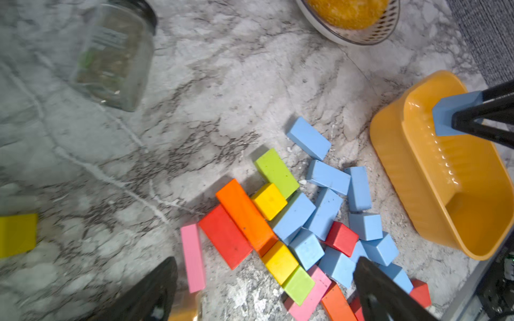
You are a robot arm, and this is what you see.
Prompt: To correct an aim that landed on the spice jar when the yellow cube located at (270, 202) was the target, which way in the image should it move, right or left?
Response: Right.

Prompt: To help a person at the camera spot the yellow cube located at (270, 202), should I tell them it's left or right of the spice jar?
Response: Right.

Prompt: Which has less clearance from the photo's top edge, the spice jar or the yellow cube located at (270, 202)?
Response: The spice jar.

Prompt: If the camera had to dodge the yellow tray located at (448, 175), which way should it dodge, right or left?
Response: Left.

